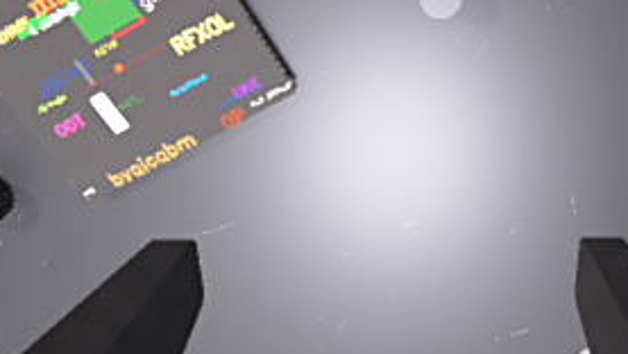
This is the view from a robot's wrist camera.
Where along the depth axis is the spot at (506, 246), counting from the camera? about 406 millimetres
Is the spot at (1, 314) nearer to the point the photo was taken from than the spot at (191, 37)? nope
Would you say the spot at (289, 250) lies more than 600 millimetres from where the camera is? nope
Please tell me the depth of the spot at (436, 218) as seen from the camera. about 403 millimetres
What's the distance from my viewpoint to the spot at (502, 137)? about 373 millimetres
